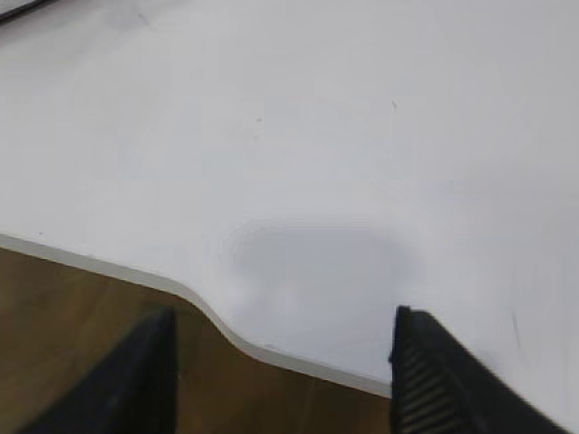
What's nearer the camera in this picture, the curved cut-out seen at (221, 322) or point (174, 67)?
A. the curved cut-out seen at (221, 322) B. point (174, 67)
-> A
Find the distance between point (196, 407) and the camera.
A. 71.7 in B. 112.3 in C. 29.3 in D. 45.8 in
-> D
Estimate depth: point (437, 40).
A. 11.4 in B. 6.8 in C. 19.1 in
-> C
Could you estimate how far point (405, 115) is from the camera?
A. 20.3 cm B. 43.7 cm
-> B
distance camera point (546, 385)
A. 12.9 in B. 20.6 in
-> A
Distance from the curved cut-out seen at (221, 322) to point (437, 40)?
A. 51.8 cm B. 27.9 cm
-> B
